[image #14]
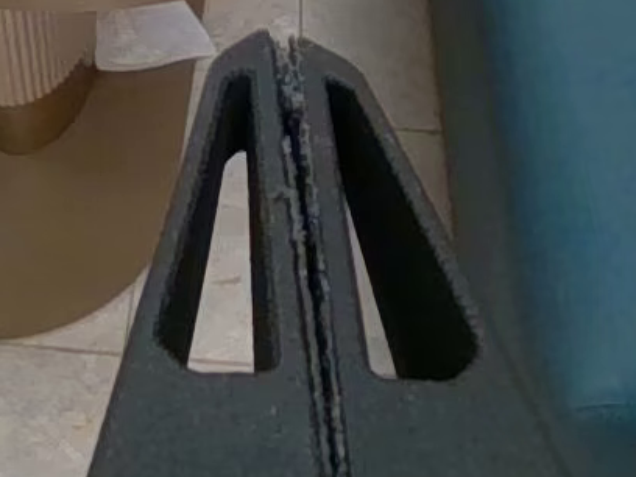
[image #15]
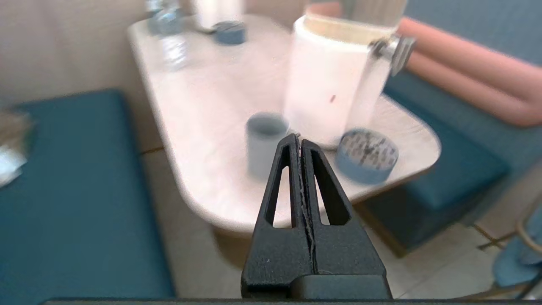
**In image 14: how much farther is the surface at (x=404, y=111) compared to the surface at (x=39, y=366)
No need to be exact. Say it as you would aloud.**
twenty-five centimetres

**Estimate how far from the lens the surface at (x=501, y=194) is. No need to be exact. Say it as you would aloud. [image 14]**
seventy-five centimetres

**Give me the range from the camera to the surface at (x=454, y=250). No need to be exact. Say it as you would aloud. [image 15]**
one hundred thirty-four centimetres

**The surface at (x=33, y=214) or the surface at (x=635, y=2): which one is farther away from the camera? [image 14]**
the surface at (x=33, y=214)

